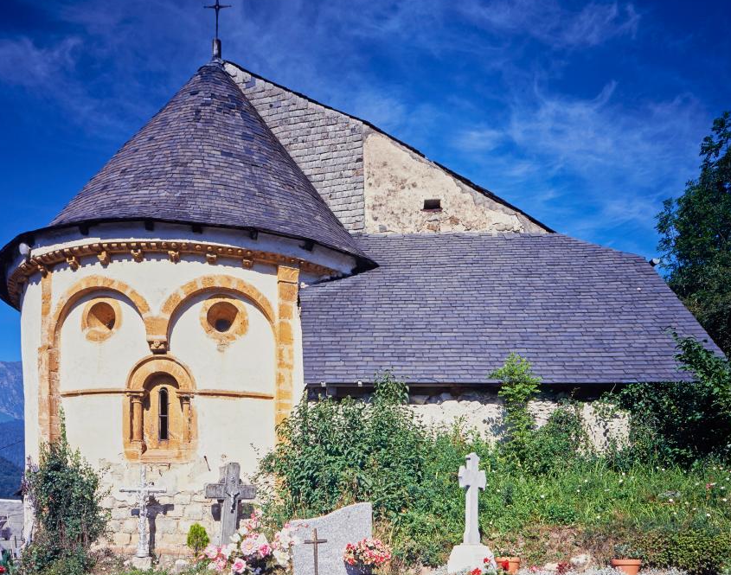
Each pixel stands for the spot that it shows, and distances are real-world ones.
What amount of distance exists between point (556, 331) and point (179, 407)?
7.05m

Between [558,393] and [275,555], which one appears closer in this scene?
[275,555]

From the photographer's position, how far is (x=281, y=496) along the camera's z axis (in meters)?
12.3

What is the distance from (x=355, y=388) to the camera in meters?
13.4

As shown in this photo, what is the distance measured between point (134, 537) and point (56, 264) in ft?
16.8

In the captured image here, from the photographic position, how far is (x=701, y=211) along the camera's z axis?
28.5 meters

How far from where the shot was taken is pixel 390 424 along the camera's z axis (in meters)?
12.2

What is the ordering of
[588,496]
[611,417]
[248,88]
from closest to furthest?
[588,496] → [611,417] → [248,88]

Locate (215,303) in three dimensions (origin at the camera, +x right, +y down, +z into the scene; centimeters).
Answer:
(-269, 30, 1385)

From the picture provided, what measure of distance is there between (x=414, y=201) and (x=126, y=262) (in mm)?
7391

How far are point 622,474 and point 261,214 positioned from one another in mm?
7667

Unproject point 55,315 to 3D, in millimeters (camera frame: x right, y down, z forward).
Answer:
(-5580, 498, 13808)

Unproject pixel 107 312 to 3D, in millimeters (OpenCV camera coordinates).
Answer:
(-4692, 456, 13973)

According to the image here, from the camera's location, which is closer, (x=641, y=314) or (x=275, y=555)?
(x=275, y=555)

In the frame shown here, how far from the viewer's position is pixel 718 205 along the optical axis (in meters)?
28.5

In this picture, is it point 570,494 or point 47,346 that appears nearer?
point 570,494

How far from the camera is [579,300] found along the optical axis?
1554 cm

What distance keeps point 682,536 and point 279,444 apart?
263 inches

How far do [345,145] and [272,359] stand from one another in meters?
7.02

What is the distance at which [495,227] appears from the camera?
18330mm

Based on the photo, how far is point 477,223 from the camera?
18.3 metres

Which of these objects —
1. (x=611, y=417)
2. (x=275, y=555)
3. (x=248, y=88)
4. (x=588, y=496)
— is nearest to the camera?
(x=275, y=555)

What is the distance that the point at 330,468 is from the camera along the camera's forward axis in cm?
1157
